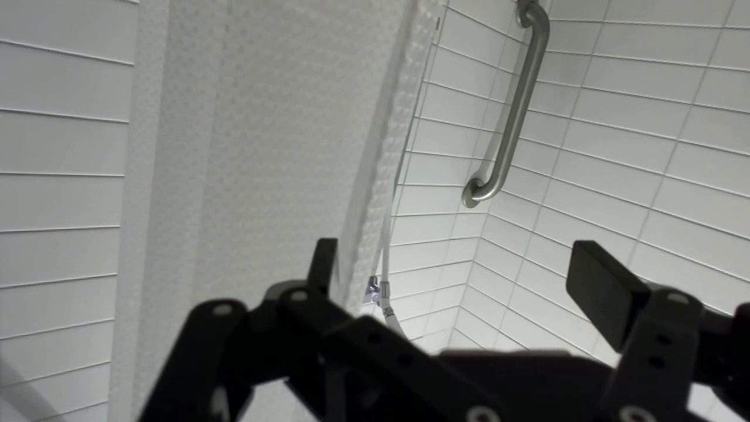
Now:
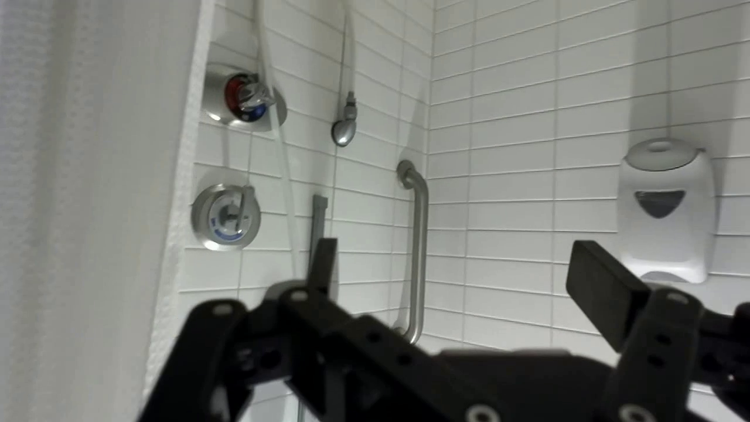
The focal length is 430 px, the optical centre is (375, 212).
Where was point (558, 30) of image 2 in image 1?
out of view
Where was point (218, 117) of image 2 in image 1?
out of view
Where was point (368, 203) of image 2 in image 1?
[478, 34]
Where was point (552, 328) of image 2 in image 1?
[648, 211]
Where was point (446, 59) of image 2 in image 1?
out of view
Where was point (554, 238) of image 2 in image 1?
[689, 114]
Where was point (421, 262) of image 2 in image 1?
[519, 115]
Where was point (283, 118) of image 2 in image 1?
out of view
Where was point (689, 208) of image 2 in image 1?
out of view
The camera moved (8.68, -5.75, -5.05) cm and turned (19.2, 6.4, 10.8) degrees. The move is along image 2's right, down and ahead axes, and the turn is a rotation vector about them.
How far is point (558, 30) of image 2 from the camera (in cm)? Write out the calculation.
Match in image 1: out of view, so can't triangulate
Estimated depth ≈ 104.5 cm
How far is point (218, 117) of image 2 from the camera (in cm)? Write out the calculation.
Match in image 1: out of view, so can't triangulate
Estimated depth ≈ 79.3 cm
